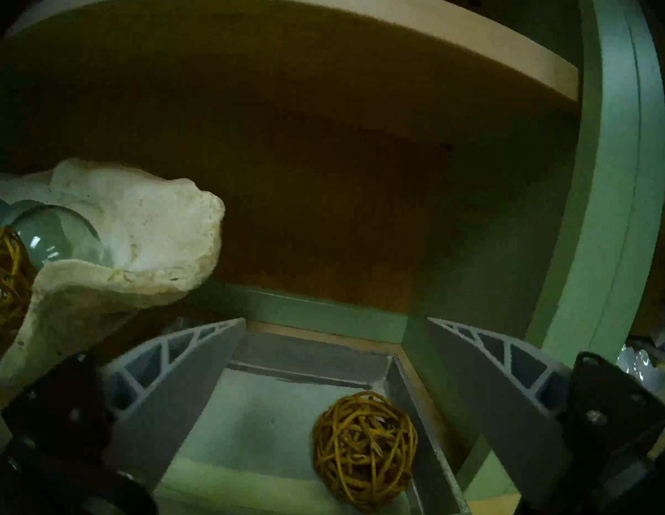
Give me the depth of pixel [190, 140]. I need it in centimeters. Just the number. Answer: 39.3
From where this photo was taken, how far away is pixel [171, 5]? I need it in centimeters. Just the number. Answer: 13.6
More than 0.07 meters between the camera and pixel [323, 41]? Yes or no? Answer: yes
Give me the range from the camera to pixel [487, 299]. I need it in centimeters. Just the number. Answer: 26.9
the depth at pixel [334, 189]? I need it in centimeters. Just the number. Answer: 42.3
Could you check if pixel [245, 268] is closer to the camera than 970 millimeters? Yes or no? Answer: yes
